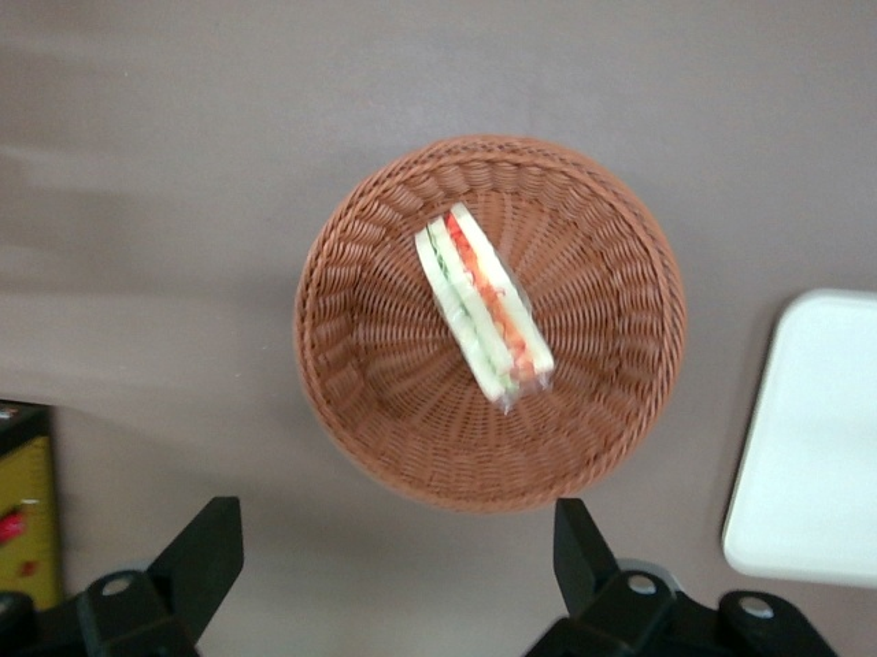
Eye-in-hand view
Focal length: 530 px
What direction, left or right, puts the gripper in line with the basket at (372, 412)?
left
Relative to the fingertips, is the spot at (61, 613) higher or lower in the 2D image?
lower
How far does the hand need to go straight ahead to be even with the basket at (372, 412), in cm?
roughly 28.6 centimeters
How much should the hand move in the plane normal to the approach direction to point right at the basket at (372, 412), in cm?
left 4.6 centimeters and down 6.2 centimeters
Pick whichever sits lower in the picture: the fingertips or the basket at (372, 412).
the fingertips
